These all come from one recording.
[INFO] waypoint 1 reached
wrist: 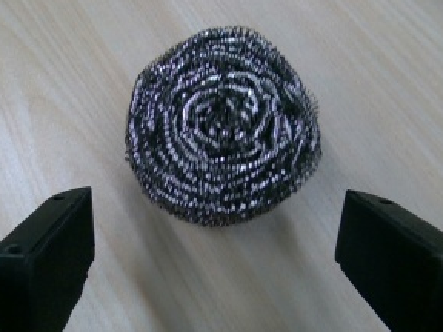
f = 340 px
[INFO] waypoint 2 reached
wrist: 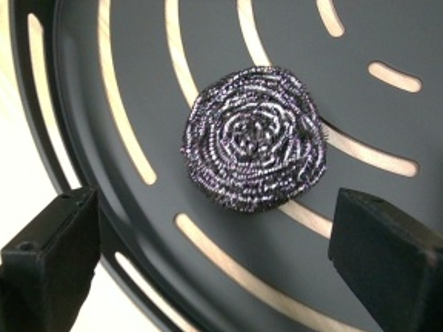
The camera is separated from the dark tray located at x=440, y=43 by 16 cm.
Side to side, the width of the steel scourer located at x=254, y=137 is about 5 cm.
